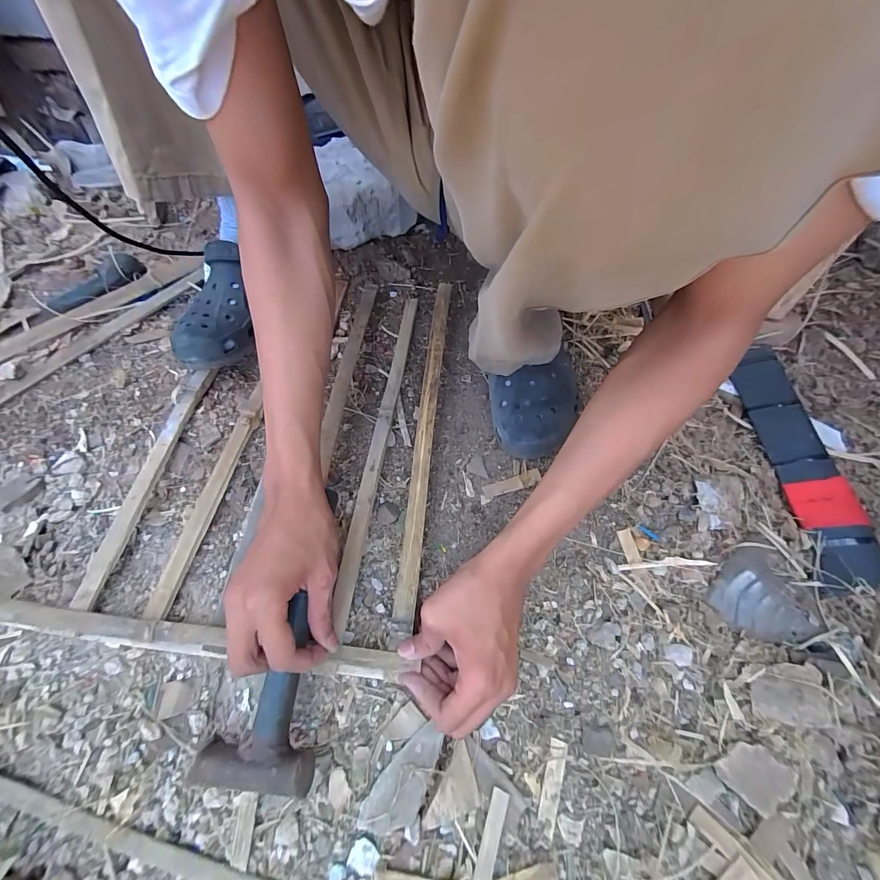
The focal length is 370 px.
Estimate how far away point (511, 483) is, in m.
0.436
